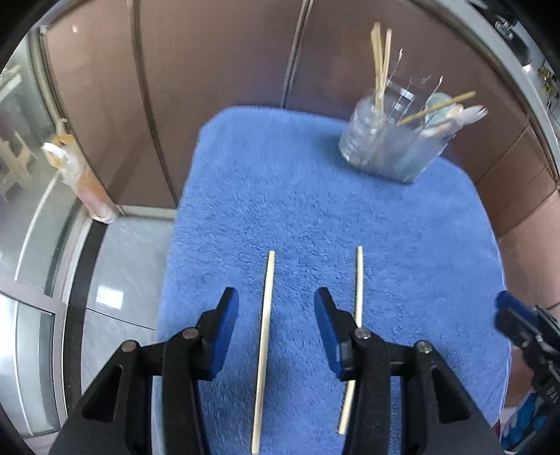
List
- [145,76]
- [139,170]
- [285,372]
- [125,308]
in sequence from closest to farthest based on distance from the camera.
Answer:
1. [285,372]
2. [145,76]
3. [139,170]
4. [125,308]

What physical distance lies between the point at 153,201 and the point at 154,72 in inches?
16.35

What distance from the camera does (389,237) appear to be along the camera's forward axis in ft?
0.758

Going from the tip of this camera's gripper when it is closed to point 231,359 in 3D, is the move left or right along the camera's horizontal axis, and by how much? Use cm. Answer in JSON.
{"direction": "left", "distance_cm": 3.8}

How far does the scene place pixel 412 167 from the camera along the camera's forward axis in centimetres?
25.2

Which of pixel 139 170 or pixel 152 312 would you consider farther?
pixel 152 312

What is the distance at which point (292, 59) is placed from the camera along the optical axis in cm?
23.8

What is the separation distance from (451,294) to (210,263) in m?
0.300

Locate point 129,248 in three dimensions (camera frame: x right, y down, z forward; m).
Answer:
(-0.521, 0.045, 0.628)

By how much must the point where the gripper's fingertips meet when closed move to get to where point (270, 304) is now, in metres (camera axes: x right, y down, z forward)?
(-0.006, 0.024, 0.047)

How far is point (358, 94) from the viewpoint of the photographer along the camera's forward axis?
11.09 inches

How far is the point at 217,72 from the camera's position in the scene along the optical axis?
0.258m

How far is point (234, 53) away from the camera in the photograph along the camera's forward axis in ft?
0.746

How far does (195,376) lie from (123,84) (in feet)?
1.468

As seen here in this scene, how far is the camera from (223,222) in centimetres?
20.7

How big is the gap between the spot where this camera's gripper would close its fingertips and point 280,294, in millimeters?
56

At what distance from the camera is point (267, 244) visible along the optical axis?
0.669ft

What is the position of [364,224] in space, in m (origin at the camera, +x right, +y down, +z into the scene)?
(0.100, -0.012, 0.233)

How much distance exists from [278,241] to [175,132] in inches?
13.13

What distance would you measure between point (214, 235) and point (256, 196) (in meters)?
0.063

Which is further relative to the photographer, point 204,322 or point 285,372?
point 285,372

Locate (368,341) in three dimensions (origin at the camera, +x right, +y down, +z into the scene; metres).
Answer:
(0.035, 0.041, 0.070)

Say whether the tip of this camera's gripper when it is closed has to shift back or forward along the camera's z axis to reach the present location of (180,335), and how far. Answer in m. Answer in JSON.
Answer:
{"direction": "back", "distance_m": 0.057}

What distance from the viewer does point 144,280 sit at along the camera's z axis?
594 millimetres

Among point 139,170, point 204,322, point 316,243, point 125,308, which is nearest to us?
point 204,322

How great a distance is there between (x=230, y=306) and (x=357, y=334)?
62 mm

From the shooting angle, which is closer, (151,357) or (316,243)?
(151,357)
